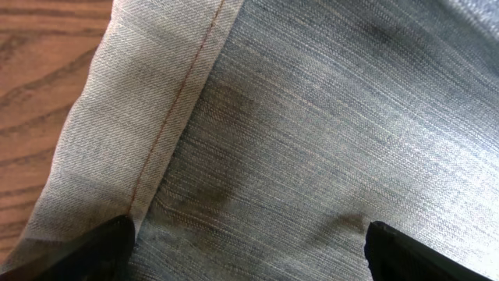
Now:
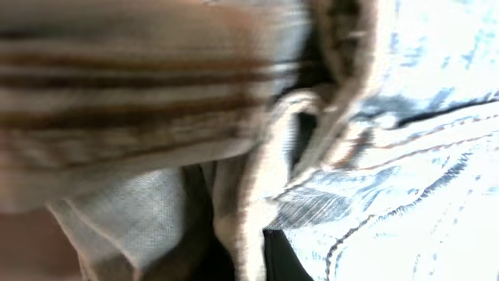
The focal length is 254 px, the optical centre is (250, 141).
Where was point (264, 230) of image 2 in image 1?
moved
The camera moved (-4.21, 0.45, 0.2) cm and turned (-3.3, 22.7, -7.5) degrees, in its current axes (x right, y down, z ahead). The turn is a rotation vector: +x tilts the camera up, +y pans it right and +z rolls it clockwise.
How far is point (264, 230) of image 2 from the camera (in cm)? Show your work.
In image 1: it moved, so can't triangulate
Depth by eye ~ 8.2 cm
